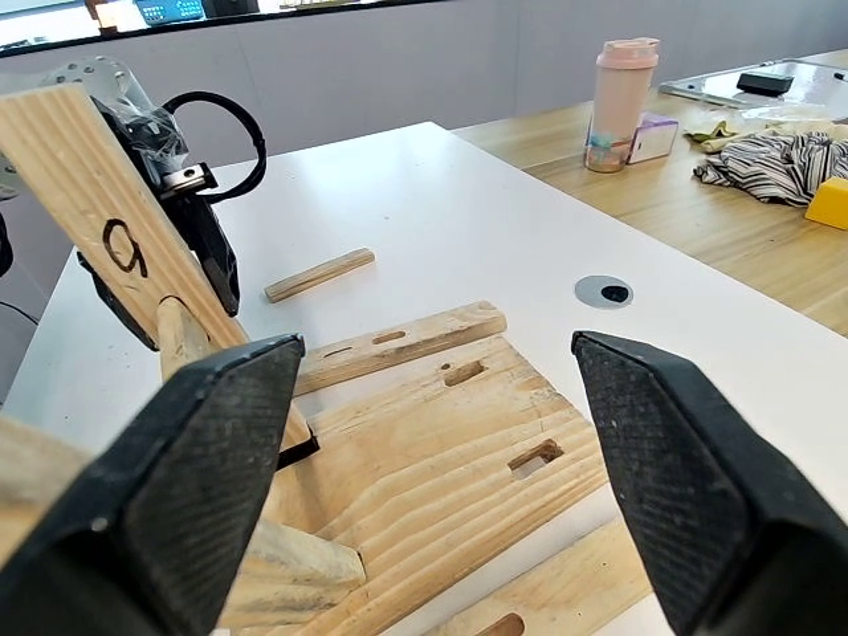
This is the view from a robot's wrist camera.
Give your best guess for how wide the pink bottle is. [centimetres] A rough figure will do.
Roughly 7 centimetres.
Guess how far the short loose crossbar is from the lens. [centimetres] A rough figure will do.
The short loose crossbar sits about 48 centimetres away.
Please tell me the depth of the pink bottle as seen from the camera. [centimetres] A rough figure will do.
Somewhere near 60 centimetres.
